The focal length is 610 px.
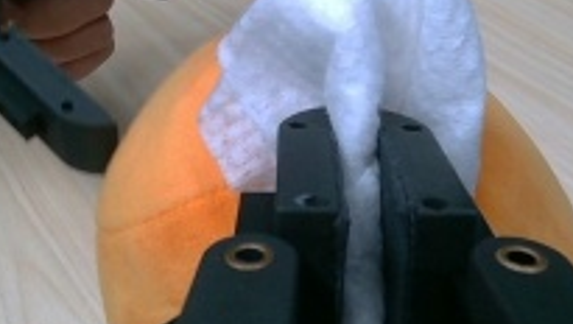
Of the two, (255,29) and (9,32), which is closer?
(255,29)

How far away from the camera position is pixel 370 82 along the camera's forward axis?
0.10 meters

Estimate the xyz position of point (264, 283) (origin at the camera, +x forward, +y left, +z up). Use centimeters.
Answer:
(6.5, 0.2, -1.3)

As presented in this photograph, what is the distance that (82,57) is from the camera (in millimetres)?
237

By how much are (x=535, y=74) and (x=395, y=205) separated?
0.22 meters

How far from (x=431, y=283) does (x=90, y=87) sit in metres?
0.28

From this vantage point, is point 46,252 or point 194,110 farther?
point 46,252

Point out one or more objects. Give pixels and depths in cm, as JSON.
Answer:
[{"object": "wipe", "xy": [367, 43], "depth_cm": 9.7}, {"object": "toy", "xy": [157, 199], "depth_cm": 10.7}]

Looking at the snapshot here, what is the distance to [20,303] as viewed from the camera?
0.788ft

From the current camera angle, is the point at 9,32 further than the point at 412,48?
Yes

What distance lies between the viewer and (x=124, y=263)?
111mm

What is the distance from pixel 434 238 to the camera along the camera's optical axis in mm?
74

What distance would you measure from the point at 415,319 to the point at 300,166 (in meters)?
0.03

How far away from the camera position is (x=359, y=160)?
0.10 metres

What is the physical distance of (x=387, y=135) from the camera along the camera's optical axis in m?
0.10

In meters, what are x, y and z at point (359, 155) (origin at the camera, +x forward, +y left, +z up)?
(0.095, -0.011, 0.001)

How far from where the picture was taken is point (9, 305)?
0.24m

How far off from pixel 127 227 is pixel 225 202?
0.062 feet
